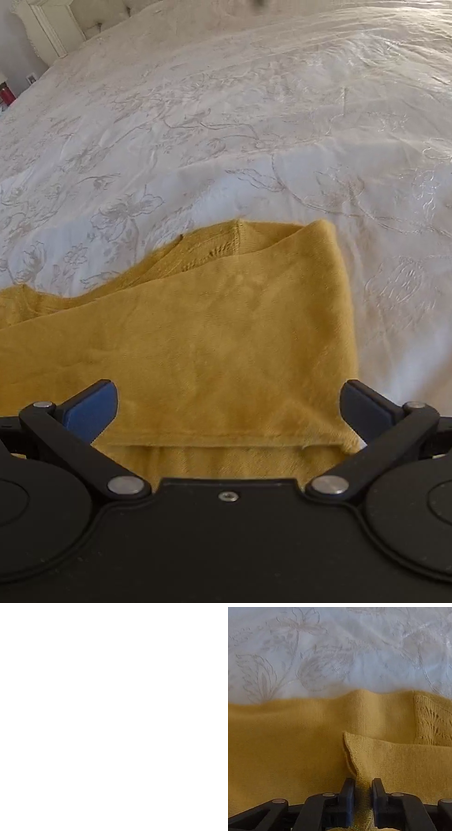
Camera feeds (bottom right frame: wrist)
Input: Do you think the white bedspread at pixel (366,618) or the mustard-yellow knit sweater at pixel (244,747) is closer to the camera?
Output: mustard-yellow knit sweater
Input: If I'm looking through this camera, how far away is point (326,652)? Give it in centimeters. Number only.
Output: 23.9
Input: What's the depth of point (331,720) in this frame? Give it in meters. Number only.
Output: 0.197
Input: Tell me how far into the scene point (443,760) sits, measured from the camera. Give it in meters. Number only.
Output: 0.181
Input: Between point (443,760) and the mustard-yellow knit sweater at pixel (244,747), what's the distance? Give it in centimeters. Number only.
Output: 16.9
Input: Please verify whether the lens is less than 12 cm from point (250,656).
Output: No.
